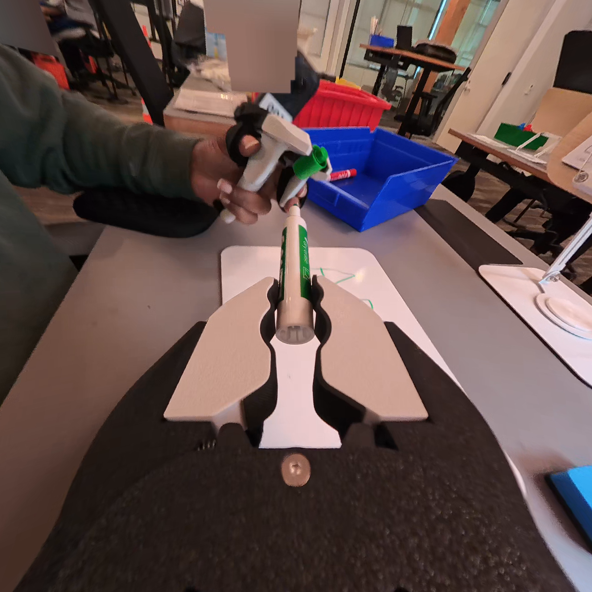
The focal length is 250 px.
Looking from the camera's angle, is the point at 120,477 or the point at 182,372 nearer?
the point at 120,477

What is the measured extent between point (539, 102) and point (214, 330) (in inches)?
242.79

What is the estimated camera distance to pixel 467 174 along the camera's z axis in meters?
2.161

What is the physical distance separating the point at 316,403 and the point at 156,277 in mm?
271

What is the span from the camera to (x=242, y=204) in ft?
0.886

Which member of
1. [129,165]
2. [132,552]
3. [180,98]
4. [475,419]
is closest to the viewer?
[132,552]

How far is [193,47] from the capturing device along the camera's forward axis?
86.89 inches

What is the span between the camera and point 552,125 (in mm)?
1536

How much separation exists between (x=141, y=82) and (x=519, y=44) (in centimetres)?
555.1

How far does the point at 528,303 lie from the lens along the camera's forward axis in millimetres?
371

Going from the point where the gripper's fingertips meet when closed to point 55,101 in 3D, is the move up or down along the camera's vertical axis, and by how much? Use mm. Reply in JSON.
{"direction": "up", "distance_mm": 214}

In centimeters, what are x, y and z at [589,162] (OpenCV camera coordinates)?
(36.6, -16.7, 31.0)

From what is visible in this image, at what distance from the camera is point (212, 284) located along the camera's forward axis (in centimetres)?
29.0

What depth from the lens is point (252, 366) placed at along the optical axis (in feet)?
0.251

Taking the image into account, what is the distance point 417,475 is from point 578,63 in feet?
7.533

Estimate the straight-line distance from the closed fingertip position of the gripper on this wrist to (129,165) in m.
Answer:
0.306

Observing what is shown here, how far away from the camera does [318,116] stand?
756 mm

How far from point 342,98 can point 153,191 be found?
66.7 cm

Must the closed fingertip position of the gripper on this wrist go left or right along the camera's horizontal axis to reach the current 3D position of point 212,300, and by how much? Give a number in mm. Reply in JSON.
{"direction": "left", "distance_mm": 92}

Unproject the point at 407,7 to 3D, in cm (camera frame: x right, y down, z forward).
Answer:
(199.7, -516.7, 444.9)

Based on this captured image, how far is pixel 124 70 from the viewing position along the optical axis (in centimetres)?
357.5

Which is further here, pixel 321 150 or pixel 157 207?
pixel 157 207

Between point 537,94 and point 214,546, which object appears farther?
point 537,94

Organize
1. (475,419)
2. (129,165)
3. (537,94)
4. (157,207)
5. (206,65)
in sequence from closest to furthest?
1. (475,419)
2. (129,165)
3. (157,207)
4. (206,65)
5. (537,94)

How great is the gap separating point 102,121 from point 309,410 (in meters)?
0.408

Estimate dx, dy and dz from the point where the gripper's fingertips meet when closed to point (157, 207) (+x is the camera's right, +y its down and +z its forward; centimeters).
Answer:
(-19.2, -11.5, 20.2)

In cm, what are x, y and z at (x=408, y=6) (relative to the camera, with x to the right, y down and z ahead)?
(201.4, -517.7, 443.8)
